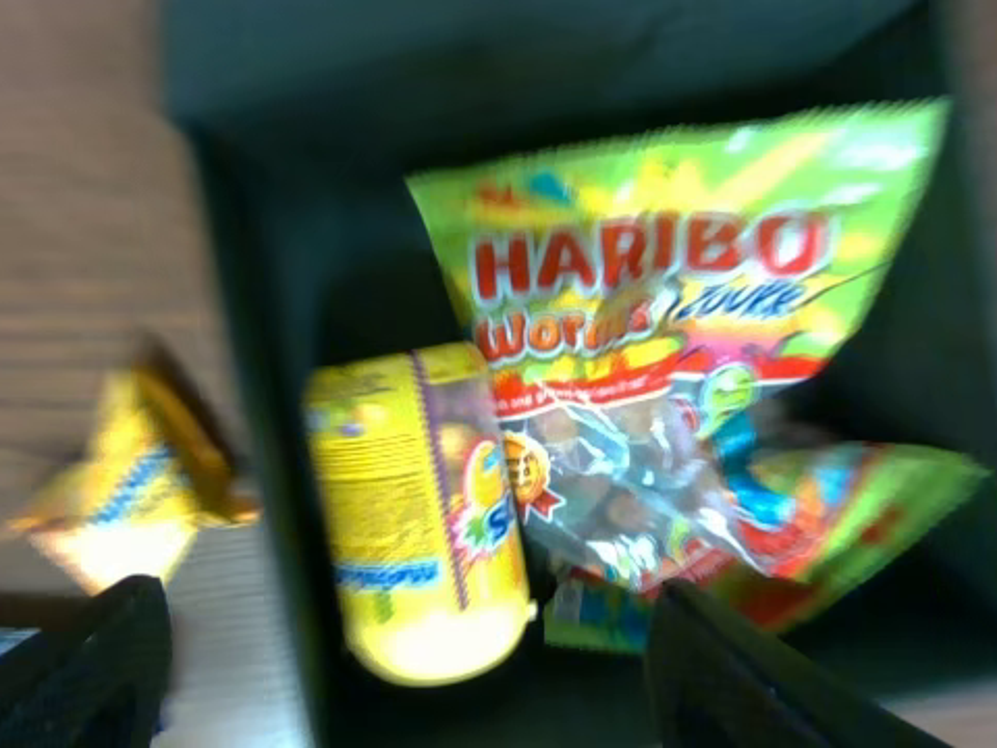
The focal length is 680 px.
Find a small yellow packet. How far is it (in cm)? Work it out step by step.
Location: (113, 520)
Endpoints: (51, 555), (213, 422)
Size in the image = √((213 - 51)² + (555 - 422)²) = 210 px
True size ≈ 6.5 cm
Depth = focal length · true size / size in the image = 680 · 6.5 / 210 = 21.0 cm
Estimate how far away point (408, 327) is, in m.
0.24
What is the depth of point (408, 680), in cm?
18.6
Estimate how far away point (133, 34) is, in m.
0.24
